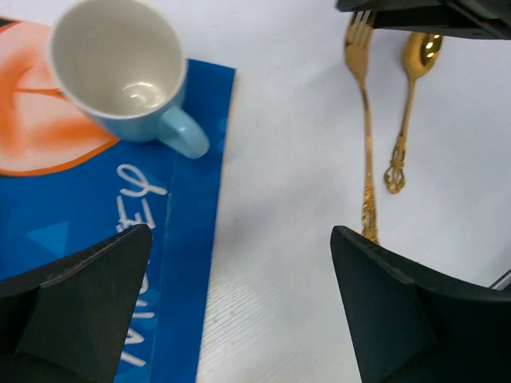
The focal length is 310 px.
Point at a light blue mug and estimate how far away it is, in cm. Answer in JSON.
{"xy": [117, 63], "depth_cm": 23.8}
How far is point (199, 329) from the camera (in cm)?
28.2
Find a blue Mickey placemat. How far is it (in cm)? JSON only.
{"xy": [56, 215], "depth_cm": 26.6}
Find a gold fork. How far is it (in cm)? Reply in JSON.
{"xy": [359, 32], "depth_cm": 19.8}
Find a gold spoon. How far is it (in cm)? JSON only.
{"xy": [423, 45], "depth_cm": 33.6}
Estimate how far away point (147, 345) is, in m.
0.272
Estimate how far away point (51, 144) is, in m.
0.269
